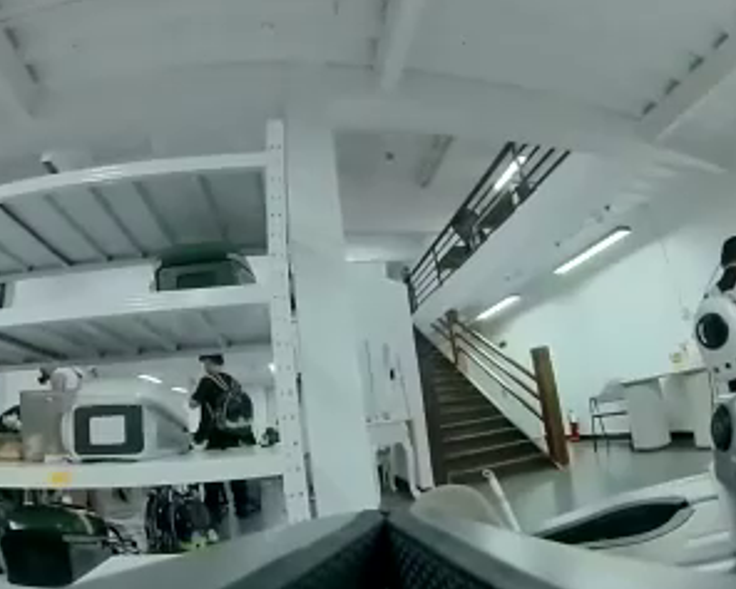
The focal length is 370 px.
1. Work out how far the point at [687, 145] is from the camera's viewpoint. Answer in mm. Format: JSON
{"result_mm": 2368}
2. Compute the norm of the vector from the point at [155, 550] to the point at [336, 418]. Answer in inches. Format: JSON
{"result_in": 73.1}
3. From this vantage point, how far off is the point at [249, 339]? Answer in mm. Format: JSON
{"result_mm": 1393}
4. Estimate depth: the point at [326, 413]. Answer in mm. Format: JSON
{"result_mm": 1255}
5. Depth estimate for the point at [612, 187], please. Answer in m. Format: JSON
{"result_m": 3.114}
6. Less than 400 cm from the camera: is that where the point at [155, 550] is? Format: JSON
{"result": true}
